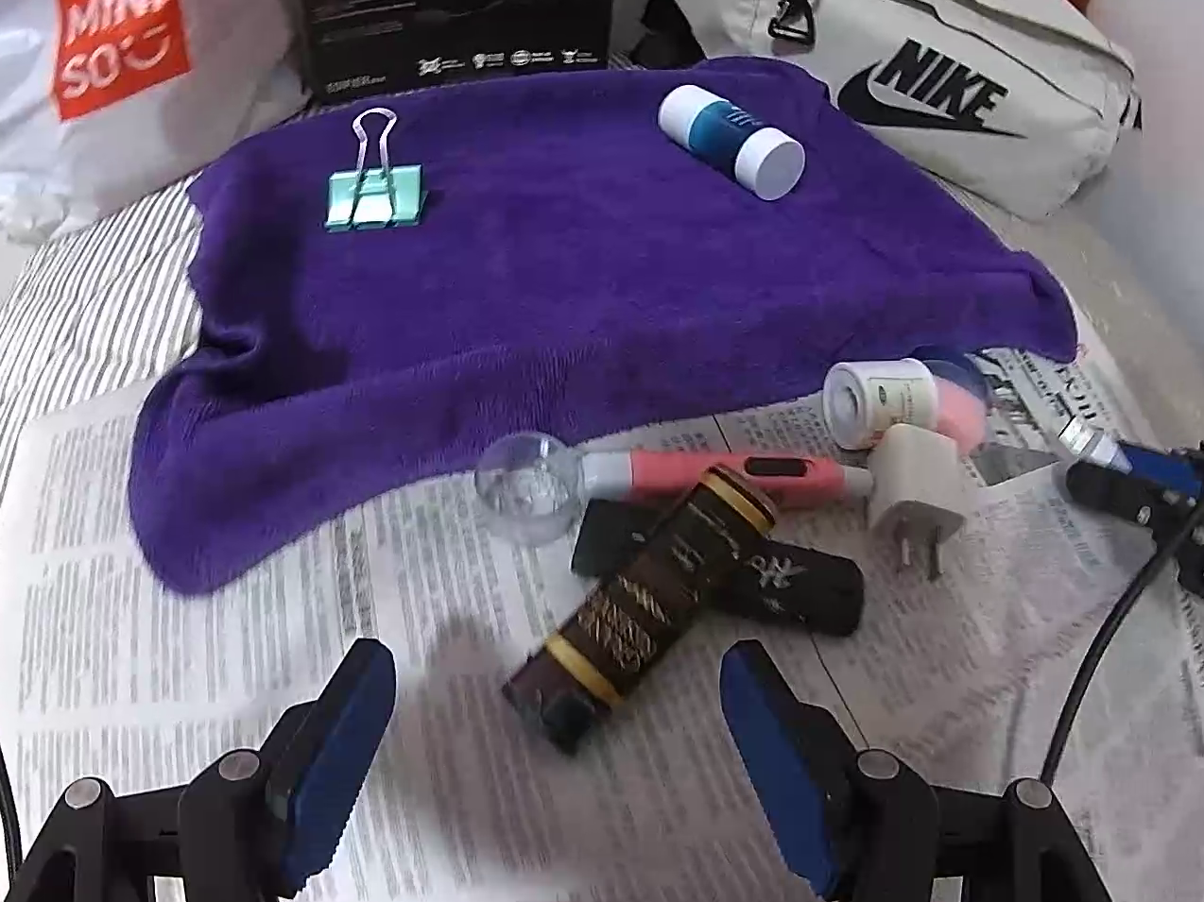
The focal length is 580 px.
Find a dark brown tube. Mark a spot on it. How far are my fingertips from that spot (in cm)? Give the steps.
Where the fingertips would meet: pixel (557, 650), depth: about 13.1 cm
Dark brown tube: pixel (595, 659), depth: about 12.7 cm
Forward = object depth - fingertip depth = 12.7 - 13.1 = -0.4 cm
Right of the fingertips: about 0.9 cm
Down from the fingertips: about 0.1 cm
Distance = sqrt(forward^2 + right^2 + down^2) = sqrt((-0.4)^2 + 0.9^2 + 0.1^2) = 1.0 cm
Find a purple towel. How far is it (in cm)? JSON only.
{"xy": [585, 280], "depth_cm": 20.7}
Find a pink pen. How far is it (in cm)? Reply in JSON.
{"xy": [795, 480], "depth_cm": 15.3}
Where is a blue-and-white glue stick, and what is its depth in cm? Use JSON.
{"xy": [716, 130], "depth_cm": 23.0}
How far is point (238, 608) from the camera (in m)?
0.144
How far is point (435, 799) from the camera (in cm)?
12.0
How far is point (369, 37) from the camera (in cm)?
27.7
